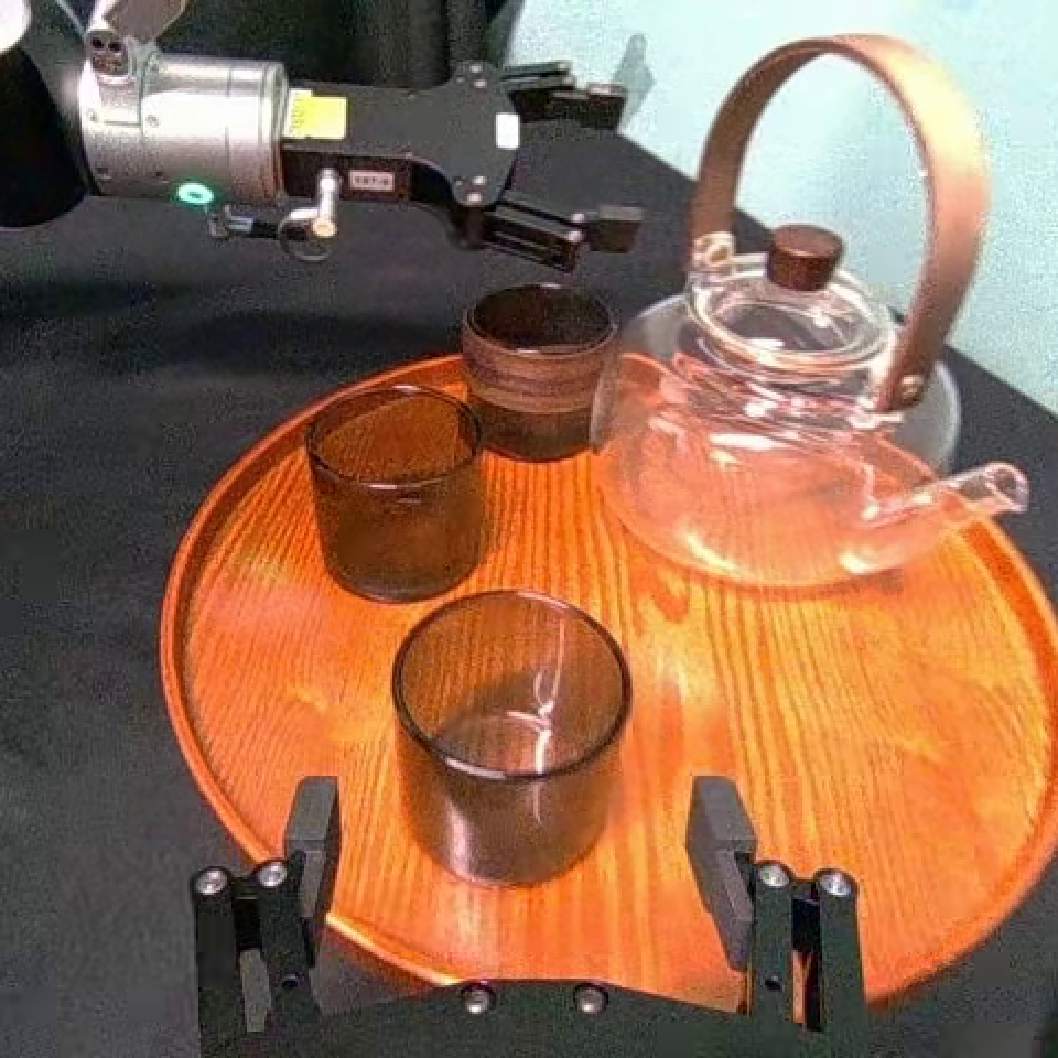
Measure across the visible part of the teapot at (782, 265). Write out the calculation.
Physical span ≈ 18.9 cm
Edges: (756, 64), (823, 582)
Span in pixels = √((823 − 756)² + (582 − 64)²) = 522 px
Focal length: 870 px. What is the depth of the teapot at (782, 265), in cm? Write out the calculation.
Distance = focal length × physical span ÷ span in pixels = 870 × 18.9 ÷ 522 = 31.5 cm
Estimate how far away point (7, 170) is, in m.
0.350
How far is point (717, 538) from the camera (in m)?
0.334
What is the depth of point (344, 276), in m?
0.563
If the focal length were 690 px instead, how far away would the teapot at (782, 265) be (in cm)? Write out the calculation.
Distance = focal length × physical span ÷ span in pixels = 690 × 18.9 ÷ 522 = 25.0 cm
